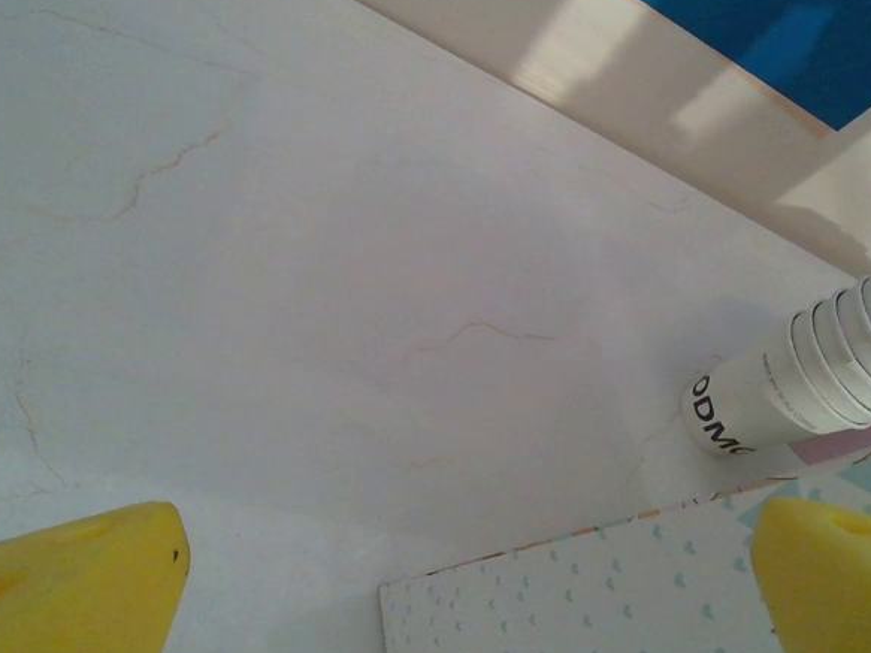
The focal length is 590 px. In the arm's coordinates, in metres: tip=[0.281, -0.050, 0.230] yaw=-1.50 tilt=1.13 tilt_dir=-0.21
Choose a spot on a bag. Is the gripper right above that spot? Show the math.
Bag: at (607, 596)
Spot straight below the gripper: (220, 646)
Gap right in the picture ≈ 0.077 m
Gap up in the picture ≈ 0.004 m
Picture right, in the arm's axes = (cos(yaw), sin(yaw)) = (cos(-1.50), sin(-1.50)) = (0.071, -0.997)
Picture up, in the arm's axes = (-sin(yaw), cos(yaw)) = (0.997, 0.071)
Move = gap right × picture right + gap up × picture up = 0.077 × (0.071, -0.997) + 0.004 × (0.997, 0.071) = (0.009, -0.076) m
Target = tip + move = (0.281, -0.050) + (0.009, -0.076) = (0.290, -0.126) m
Distance to move = √(0.009² + (-0.076)²) = 0.077 m
Lined up (within 0.02 m)? 0.077 ≥ 0.02, so no
